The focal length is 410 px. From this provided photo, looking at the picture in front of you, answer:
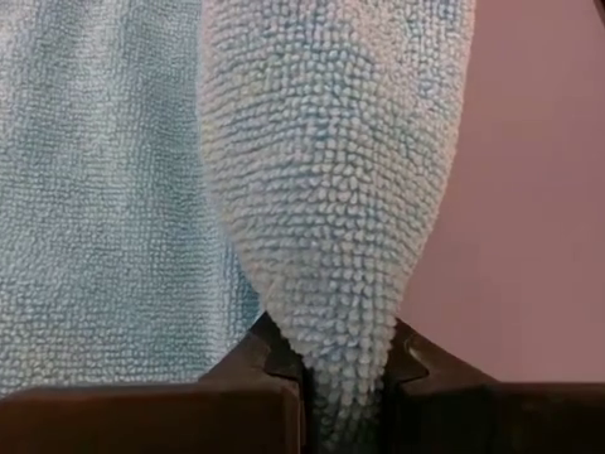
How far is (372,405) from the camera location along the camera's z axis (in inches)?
2.59

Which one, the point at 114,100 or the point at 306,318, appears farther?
the point at 114,100

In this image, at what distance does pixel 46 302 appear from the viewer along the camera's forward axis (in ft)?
0.361

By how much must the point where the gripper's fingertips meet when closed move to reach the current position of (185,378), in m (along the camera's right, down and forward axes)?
(-0.039, 0.024, 0.007)

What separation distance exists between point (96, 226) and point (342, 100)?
85 mm

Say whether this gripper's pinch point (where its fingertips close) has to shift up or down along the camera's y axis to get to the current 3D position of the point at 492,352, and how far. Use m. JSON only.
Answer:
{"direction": "down", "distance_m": 0.032}

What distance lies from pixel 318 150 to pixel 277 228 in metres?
0.017

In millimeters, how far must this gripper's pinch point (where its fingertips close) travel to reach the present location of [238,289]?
26

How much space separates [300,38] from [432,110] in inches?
1.30

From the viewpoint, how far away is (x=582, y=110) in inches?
9.01

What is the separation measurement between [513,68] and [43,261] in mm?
228

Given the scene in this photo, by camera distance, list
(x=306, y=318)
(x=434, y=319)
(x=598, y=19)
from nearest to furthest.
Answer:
(x=306, y=318)
(x=434, y=319)
(x=598, y=19)

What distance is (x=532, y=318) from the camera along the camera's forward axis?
0.604 feet

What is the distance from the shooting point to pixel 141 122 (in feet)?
0.435

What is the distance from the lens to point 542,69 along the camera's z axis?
22.3cm

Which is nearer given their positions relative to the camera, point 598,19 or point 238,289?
point 238,289

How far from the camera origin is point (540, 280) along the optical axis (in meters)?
0.191

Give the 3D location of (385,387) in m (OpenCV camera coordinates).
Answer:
(0.013, 0.025, 0.063)

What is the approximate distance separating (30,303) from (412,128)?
0.358 ft

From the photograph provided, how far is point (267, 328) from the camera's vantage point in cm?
7.7

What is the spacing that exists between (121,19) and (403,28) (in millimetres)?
99

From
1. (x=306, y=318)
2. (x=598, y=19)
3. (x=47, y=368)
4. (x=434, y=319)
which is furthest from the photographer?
(x=598, y=19)

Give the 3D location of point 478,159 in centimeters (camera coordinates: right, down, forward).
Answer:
(8.0, -3.1, 19.1)

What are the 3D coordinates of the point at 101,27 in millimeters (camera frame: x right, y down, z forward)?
(-68, -68, 135)

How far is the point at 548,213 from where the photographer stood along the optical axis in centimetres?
20.2

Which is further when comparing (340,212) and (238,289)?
(238,289)

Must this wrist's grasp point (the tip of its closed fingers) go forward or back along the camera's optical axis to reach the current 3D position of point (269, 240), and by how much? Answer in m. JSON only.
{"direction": "back", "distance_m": 0.030}
